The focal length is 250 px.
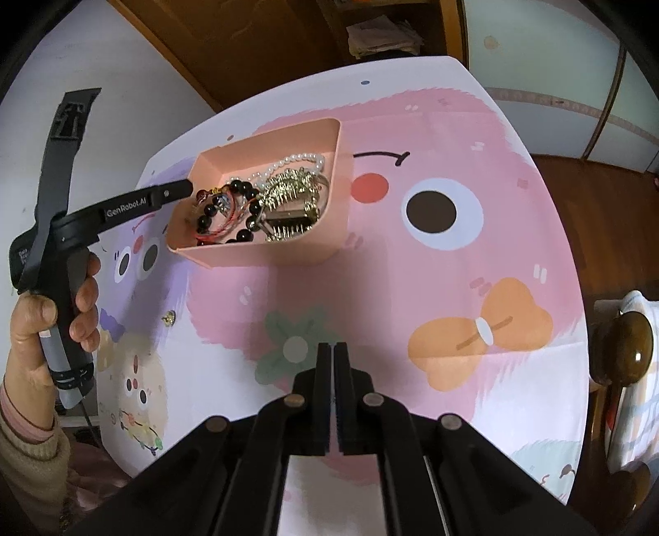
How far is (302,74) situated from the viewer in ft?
3.468

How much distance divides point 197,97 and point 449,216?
5.414ft

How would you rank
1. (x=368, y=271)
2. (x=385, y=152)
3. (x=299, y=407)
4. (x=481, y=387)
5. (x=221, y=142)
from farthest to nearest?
1. (x=221, y=142)
2. (x=385, y=152)
3. (x=368, y=271)
4. (x=481, y=387)
5. (x=299, y=407)

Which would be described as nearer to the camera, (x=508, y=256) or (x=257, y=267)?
(x=508, y=256)

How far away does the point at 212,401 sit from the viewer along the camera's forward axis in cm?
19.8

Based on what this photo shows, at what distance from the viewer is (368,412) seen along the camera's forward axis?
0.072 m

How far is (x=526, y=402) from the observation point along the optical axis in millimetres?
121

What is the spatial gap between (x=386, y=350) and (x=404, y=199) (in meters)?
0.121

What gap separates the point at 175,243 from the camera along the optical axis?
217 mm

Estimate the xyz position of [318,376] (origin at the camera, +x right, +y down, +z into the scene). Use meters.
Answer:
(-0.004, 0.035, 0.092)

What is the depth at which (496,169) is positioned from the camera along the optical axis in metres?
0.175

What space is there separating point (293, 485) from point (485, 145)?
1.146 feet

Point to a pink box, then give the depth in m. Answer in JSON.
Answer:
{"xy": [333, 192], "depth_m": 0.167}

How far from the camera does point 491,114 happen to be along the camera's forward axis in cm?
19.1

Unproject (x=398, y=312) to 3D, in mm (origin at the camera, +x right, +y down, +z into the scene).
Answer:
(48, 20, 172)

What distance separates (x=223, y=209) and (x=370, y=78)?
26.9 cm

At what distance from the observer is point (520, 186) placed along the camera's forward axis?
6.42 inches

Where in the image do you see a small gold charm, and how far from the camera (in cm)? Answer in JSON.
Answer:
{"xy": [169, 316], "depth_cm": 24.0}

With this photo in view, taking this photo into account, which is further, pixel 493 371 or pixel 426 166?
pixel 426 166

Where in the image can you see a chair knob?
[634,349]
